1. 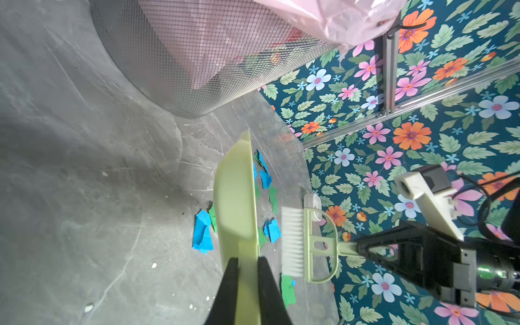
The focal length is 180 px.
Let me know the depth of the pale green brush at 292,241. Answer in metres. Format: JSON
{"result_m": 0.298}
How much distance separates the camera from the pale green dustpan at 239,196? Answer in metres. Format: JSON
{"result_m": 0.106}
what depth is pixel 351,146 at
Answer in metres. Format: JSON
{"result_m": 0.876}
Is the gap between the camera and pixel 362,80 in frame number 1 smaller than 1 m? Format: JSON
{"result": true}
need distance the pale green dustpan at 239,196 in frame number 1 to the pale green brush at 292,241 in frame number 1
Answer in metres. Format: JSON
{"result_m": 0.231}
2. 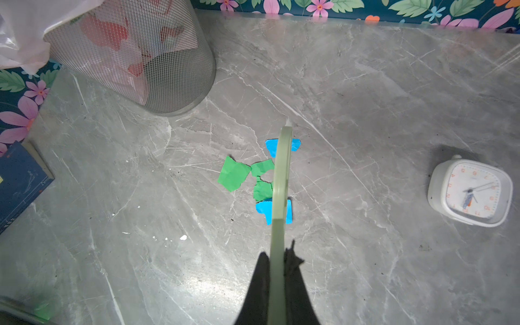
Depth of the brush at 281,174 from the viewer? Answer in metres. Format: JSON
{"result_m": 0.111}
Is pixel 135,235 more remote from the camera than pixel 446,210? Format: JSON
{"result": true}
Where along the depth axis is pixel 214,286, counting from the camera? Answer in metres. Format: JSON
{"result_m": 0.331}
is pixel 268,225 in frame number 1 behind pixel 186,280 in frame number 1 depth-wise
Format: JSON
{"result": true}
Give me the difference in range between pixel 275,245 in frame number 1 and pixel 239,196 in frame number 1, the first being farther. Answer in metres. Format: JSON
{"result_m": 0.323}
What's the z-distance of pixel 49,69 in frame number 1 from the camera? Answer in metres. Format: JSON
{"result_m": 0.171}
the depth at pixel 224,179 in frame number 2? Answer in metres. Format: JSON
{"result_m": 0.374}
